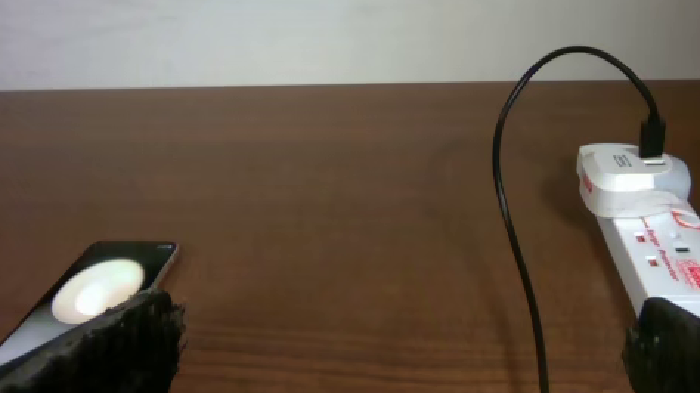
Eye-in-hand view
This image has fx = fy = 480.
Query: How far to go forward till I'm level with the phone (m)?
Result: About 0.201 m along the axis.
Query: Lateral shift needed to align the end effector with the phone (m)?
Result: That's 0.209 m left.
